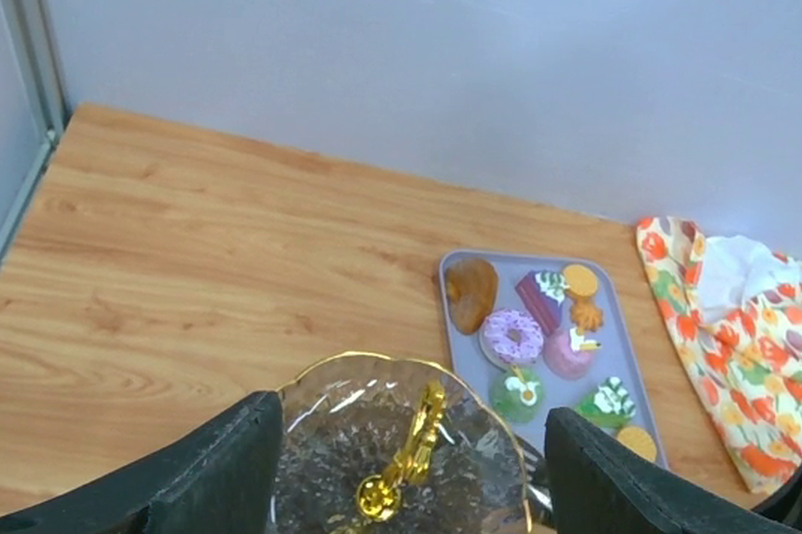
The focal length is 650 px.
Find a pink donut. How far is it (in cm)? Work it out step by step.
Pixel: (512, 337)
Endpoints: (481, 338), (543, 338)
Span in pixels = 543 - 481 = 62 px
True span ≈ 6.8 cm
Distance = focal length * true span / span in pixels = 650 * 6.8 / 62 = 71.3 cm
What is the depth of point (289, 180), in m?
0.74
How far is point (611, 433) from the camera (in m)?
0.68
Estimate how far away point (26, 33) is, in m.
0.63
